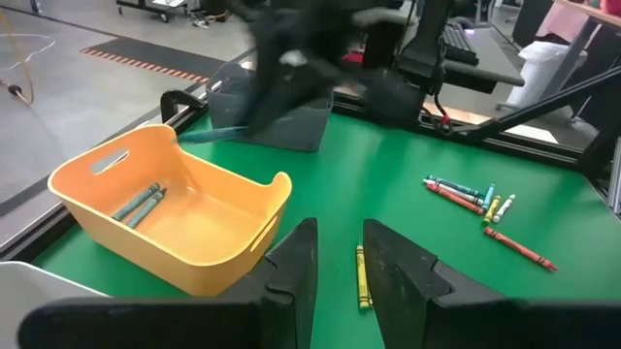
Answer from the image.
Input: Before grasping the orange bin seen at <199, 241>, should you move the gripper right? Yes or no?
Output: no
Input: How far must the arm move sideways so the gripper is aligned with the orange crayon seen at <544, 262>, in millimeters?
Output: 282 millimeters to the right or so.
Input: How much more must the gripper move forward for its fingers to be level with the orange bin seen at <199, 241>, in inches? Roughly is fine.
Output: 8 inches or so.
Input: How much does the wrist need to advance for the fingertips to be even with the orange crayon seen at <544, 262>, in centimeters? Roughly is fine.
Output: Around 24 centimeters forward.
